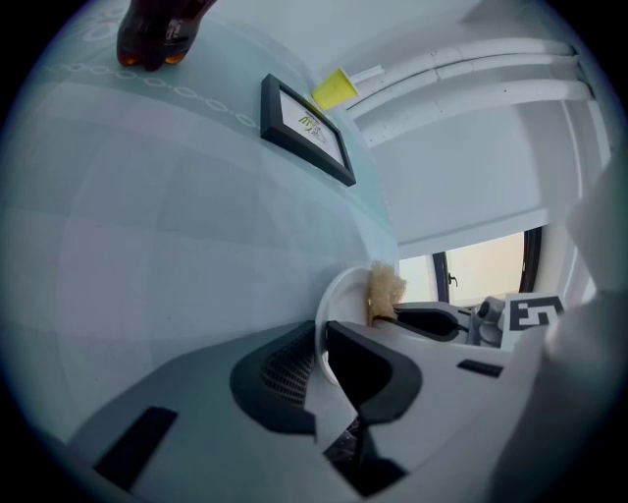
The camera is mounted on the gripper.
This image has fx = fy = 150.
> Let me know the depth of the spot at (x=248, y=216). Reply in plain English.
Roughly 9 cm from the viewpoint.
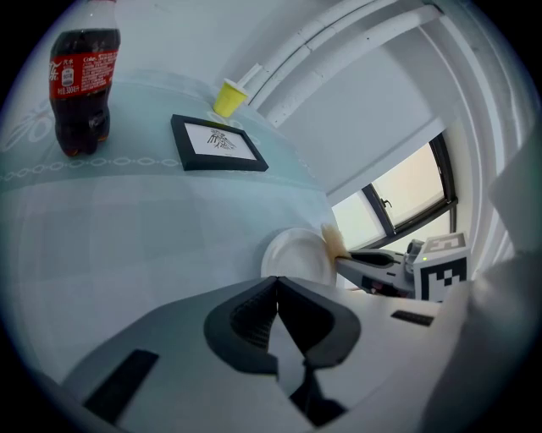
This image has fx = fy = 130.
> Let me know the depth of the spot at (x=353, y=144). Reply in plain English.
Roughly 62 cm from the viewpoint.
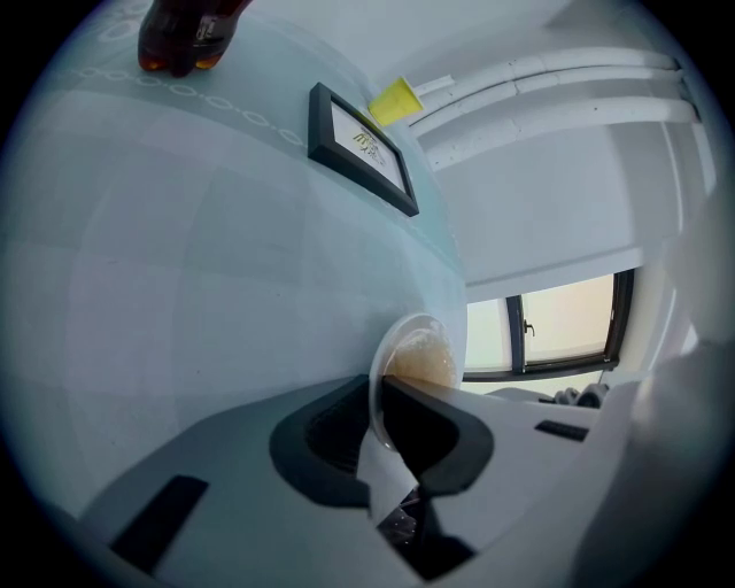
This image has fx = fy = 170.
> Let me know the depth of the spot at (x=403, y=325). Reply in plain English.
Roughly 13 cm from the viewpoint.
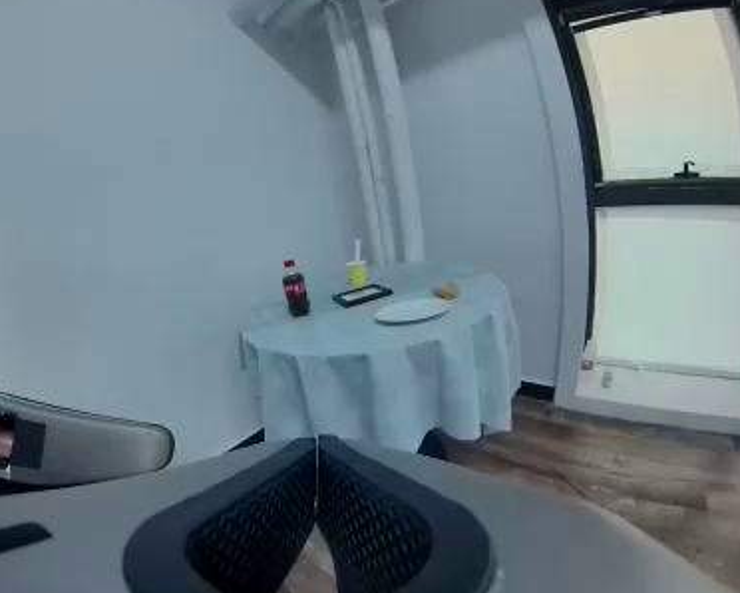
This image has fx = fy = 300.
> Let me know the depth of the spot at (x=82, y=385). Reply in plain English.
Roughly 69 cm from the viewpoint.
